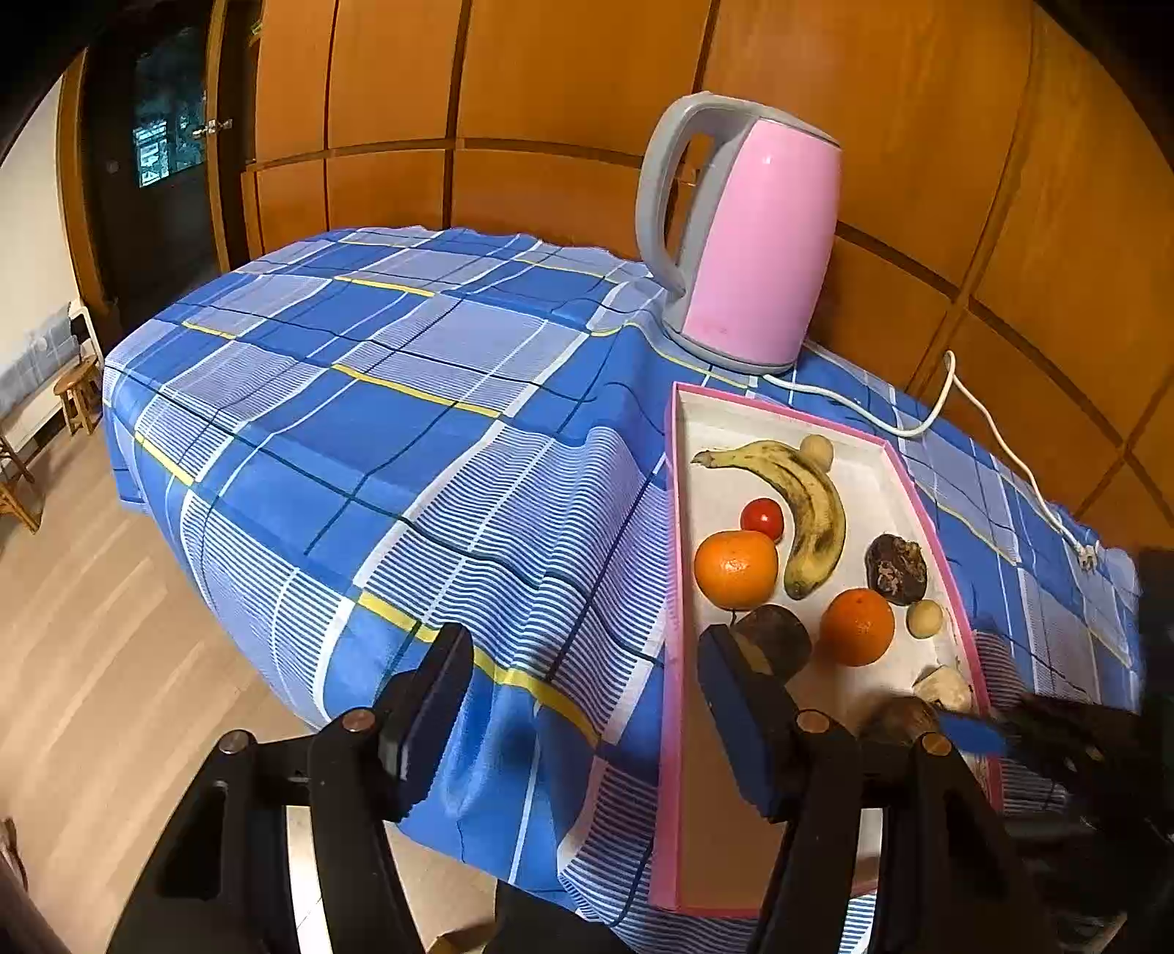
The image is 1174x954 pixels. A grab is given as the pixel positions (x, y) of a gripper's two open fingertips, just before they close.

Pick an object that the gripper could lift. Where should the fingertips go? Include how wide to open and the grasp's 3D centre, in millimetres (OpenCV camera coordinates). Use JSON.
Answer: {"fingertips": [[765, 570], [844, 556]], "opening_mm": 63, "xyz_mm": [127, 29, 233]}

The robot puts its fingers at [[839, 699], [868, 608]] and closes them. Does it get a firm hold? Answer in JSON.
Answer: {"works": true}

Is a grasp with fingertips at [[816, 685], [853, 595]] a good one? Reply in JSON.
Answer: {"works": true}

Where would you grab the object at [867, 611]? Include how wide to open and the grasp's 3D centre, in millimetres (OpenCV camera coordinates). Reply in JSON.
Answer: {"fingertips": [[836, 706], [847, 587]], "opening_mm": 75, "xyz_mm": [134, 67, 197]}

